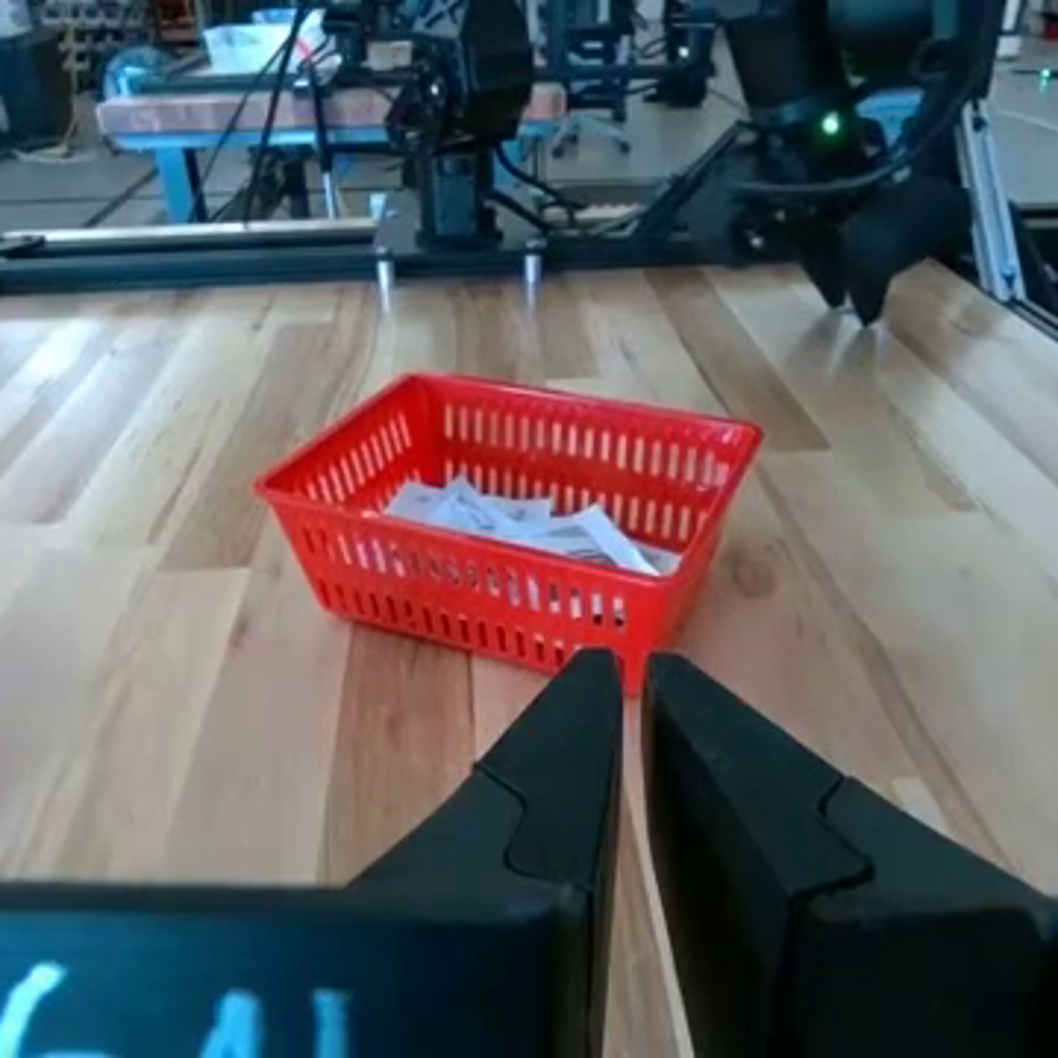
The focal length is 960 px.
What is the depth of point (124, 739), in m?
0.299
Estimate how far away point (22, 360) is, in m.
0.591
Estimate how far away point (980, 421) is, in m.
0.484
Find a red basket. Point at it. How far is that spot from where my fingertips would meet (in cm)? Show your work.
Where the fingertips would meet: pixel (645, 703), depth: about 11.0 cm
Red basket: pixel (521, 603), depth: about 30.1 cm
Forward = object depth - fingertip depth = 30.1 - 11.0 = 19.1 cm
Right of the fingertips: about -2.1 cm
Down from the fingertips: about 0.2 cm
Distance = sqrt(forward^2 + right^2 + down^2) = sqrt(19.1^2 + (-2.1)^2 + 0.2^2) = 19.2 cm
